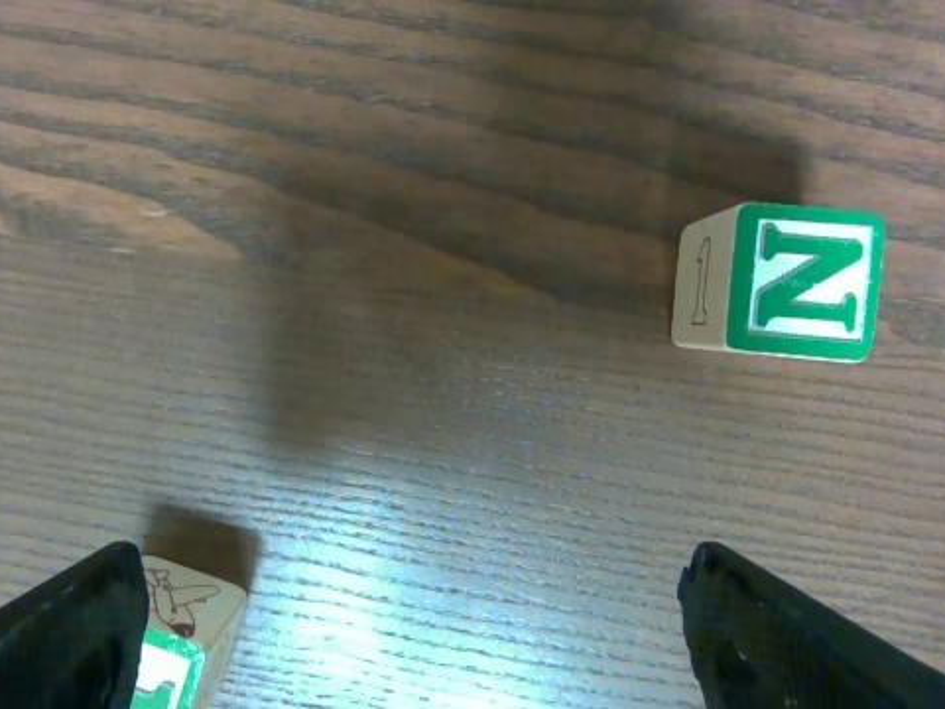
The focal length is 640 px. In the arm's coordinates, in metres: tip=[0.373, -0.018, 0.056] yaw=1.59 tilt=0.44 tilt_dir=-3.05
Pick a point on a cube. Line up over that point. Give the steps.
Cube: at (782, 264)
Spot straight below the gripper: (413, 487)
Error right in the image: about 0.073 m
Error up in the image: about 0.052 m
Image right, in the arm's axes = (cos(yaw), sin(yaw)) = (cos(1.59), sin(1.59)) = (-0.019, 1.000)
Image up, in the arm's axes = (-sin(yaw), cos(yaw)) = (-1.000, -0.019)
Move = error right * image right + error up * image up = 0.073 * (-0.019, 1.000) + 0.052 * (-1.000, -0.019) = (-0.053, 0.072) m
Goal = tip + move = (0.373, -0.018) + (-0.053, 0.072) = (0.320, 0.054) m
Distance to move = sqrt((-0.053)^2 + 0.072^2) = 0.089 m
Lined up before moving (within 0.02 m)? 0.089 >= 0.02, so no
